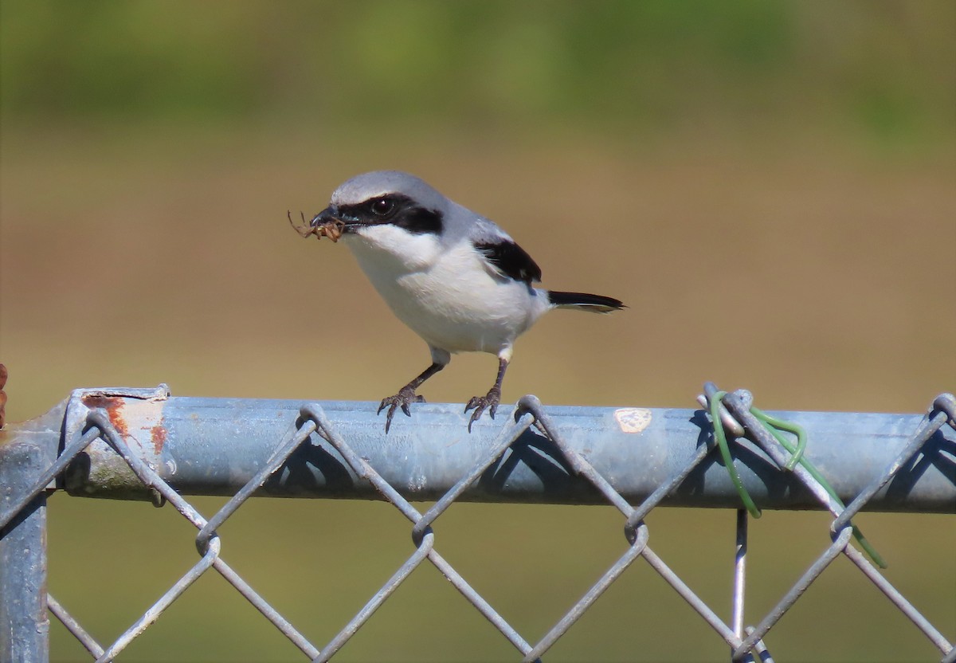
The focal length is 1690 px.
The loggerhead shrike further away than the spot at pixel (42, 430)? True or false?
true
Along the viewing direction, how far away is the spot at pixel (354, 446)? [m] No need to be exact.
From the viewpoint of this photo, the spot at pixel (354, 446) is 0.38 m away.
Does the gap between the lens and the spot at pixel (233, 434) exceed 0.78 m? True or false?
false
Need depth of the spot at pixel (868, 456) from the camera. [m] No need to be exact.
The estimated depth of the spot at pixel (868, 456) from the camera is 0.37 m.
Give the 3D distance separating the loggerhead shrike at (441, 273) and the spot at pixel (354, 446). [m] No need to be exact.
A straight line from the loggerhead shrike at (441, 273) to the spot at pixel (354, 446) would be 0.22 m long.
